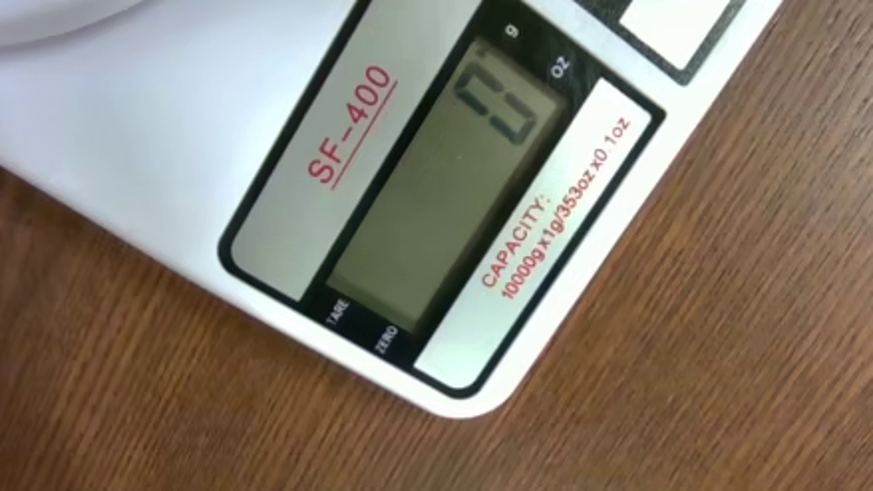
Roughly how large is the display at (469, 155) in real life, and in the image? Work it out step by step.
True size ≈ 5.1 cm
Edges: (372, 308), (523, 71)
Size in the image = √((523 - 372)² + (308 - 71)²) = 281 px
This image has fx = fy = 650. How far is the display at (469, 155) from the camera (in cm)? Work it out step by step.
Depth = focal length × true size / size in the image = 650 × 5.1 / 281 = 11.8 cm
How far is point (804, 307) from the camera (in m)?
0.145
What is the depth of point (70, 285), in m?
0.139
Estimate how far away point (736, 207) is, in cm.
14.0
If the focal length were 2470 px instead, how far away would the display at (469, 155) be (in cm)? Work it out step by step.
Depth = focal length × true size / size in the image = 2470 × 5.1 / 281 = 44.8 cm
